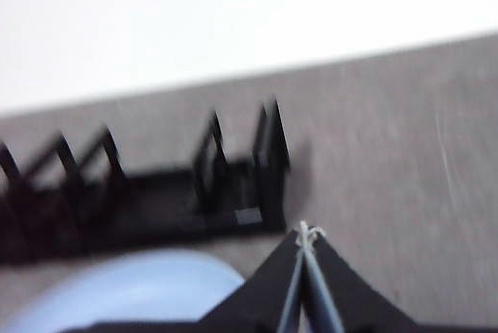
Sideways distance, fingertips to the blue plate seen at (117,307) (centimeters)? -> 14.6 cm to the left
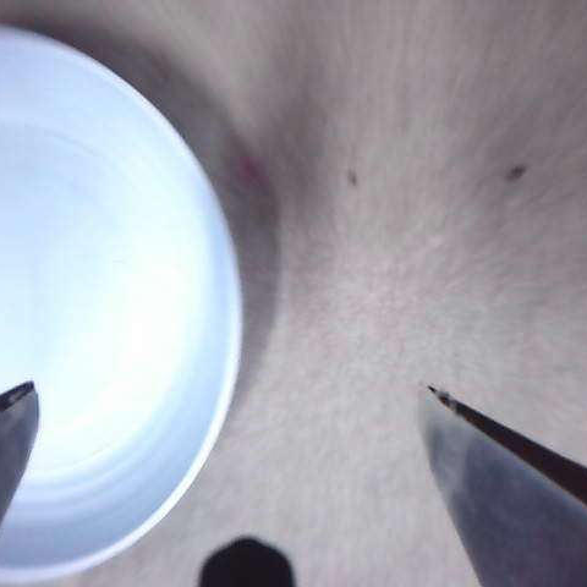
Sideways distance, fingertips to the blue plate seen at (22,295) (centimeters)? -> 8.8 cm to the left
